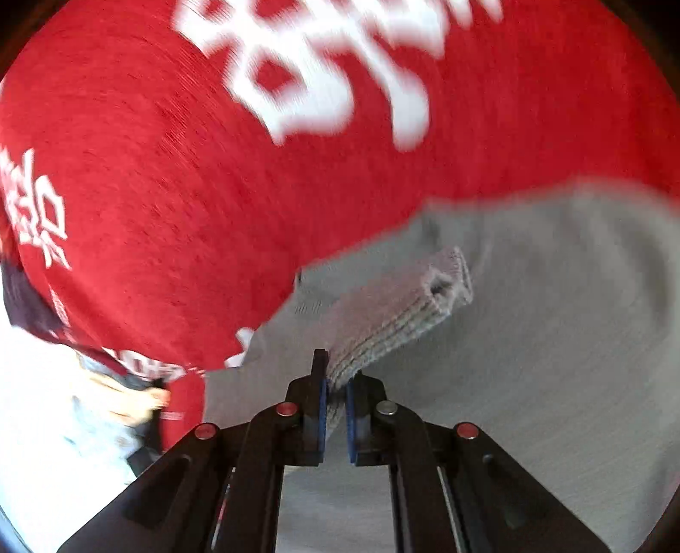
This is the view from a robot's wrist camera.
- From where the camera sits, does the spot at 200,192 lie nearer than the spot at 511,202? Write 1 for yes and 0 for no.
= 0
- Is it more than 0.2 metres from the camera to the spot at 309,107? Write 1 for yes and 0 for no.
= 0
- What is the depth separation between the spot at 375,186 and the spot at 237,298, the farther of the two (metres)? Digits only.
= 0.100
